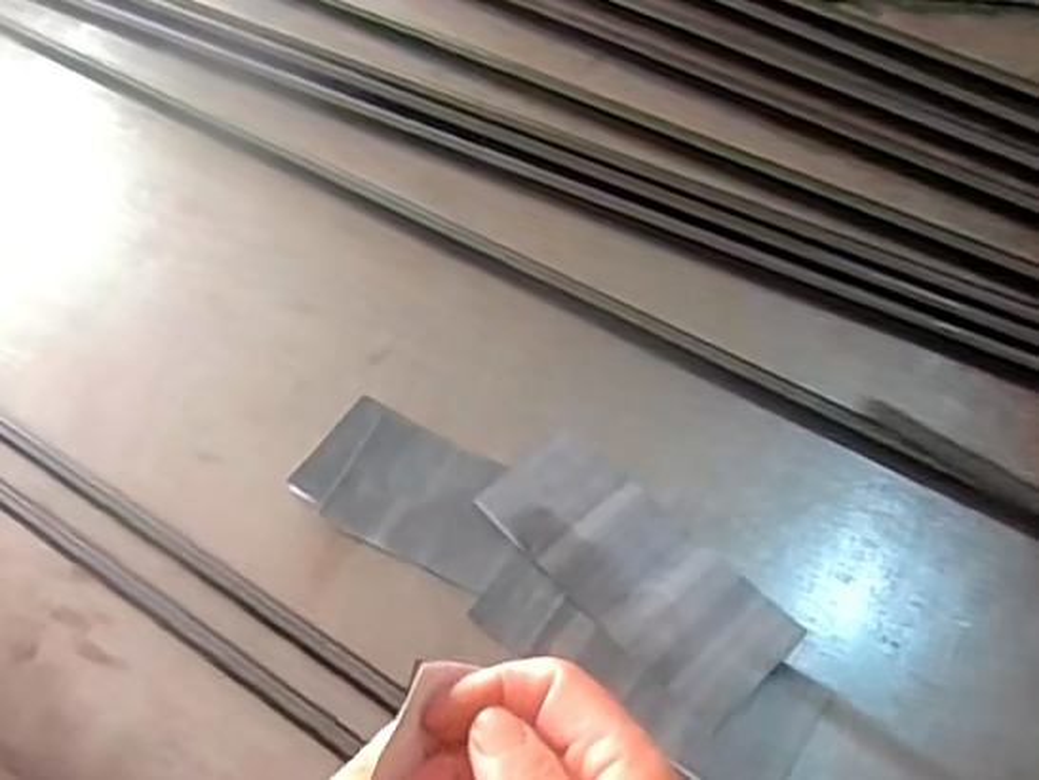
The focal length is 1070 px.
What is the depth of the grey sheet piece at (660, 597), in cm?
53.1
